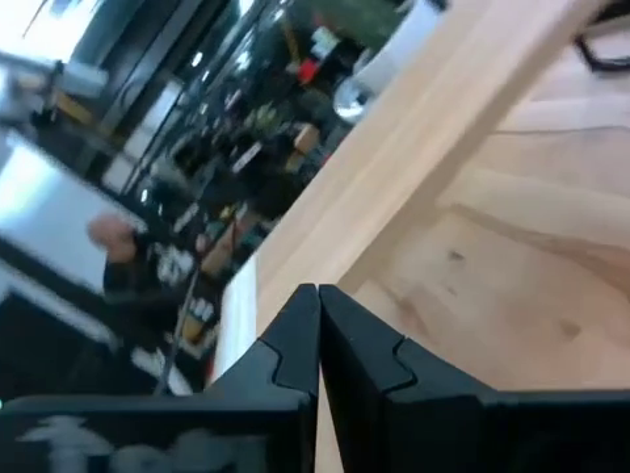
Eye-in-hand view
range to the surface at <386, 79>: 595 millimeters
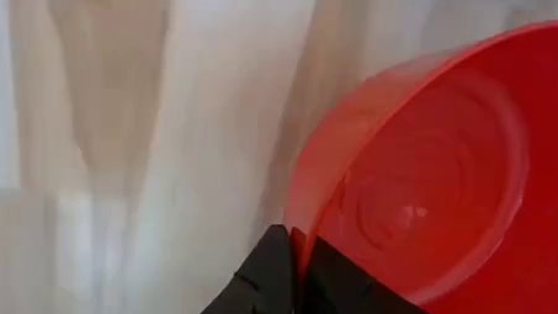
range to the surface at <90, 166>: 109 millimeters
